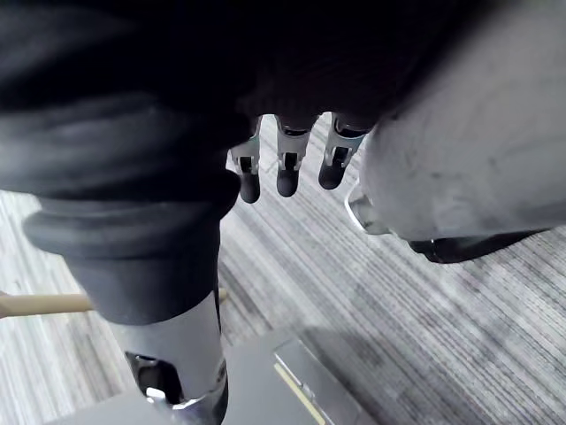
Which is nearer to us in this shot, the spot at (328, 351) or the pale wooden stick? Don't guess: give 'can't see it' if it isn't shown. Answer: The pale wooden stick, I think.
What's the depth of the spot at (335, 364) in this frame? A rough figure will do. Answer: Estimated at 47 centimeters.
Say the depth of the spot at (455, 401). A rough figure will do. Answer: Approximately 39 centimeters.
